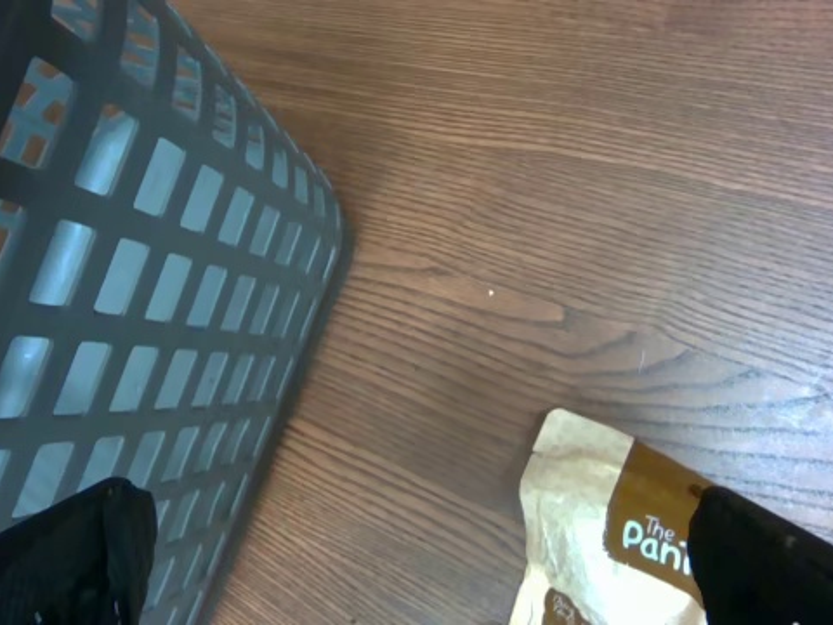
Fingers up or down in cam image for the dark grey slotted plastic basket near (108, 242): up
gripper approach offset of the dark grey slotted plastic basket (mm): 97
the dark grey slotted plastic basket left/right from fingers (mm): 96 to the left
